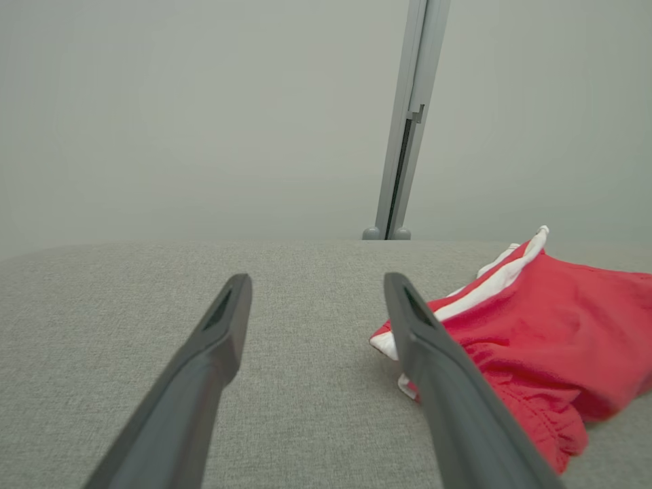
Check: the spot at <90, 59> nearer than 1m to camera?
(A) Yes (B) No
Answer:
A
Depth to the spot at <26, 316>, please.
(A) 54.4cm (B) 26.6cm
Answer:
B
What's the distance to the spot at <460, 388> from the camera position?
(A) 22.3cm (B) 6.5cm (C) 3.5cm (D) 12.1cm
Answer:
B
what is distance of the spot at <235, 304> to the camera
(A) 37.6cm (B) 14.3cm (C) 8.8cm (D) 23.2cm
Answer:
C
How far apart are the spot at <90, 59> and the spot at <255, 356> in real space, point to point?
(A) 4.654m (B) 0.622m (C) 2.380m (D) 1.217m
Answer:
B
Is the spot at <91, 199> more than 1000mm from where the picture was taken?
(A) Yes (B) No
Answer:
B
